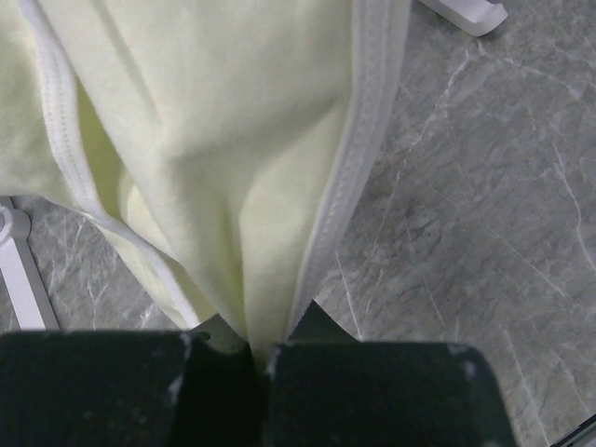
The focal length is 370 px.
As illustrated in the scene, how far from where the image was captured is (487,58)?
402 mm

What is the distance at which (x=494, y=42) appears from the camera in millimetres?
406

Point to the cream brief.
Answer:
(214, 140)

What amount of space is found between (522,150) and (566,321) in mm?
168

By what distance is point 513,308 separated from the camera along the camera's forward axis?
0.33 m

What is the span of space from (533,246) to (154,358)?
1.261 feet

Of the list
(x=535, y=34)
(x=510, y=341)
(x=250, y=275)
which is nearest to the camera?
(x=250, y=275)

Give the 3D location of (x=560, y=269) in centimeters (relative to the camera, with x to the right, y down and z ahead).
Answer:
(23.9, 4.0, 32.7)

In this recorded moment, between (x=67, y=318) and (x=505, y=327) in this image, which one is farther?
(x=67, y=318)

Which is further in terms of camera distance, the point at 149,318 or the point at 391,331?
the point at 149,318

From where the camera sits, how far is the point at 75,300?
1.414 ft

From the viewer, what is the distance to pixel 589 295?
1.038 ft

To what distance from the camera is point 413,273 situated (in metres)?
0.35

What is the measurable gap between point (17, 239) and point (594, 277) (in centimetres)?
63.5

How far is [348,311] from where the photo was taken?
1.175ft

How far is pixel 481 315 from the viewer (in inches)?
13.03

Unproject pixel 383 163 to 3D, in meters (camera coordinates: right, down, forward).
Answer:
(0.093, -0.068, 0.394)

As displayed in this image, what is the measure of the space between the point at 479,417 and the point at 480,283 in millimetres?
349
